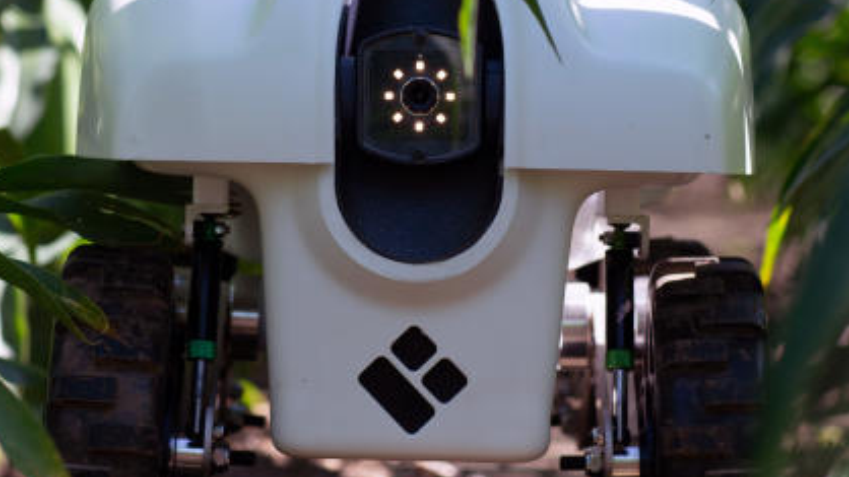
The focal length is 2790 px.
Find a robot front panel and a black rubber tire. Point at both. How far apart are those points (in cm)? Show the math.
Robot front panel: pixel (415, 159), depth ≈ 133.9 cm
Black rubber tire: pixel (699, 447), depth ≈ 136.7 cm
Offset across the image ≈ 19.9 cm
Depth offset = 136.7 - 133.9 = 2.8 cm
Total distance = sqrt(offset across the image^2 + depth offset^2) = sqrt(19.9^2 + 2.8^2) = 20.1 cm
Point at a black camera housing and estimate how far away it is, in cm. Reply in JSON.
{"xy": [419, 118], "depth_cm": 134.1}
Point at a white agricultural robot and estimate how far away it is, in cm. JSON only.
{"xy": [411, 224], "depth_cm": 134.7}
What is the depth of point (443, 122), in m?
1.34
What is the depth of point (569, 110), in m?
1.31
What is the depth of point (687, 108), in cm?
131.7
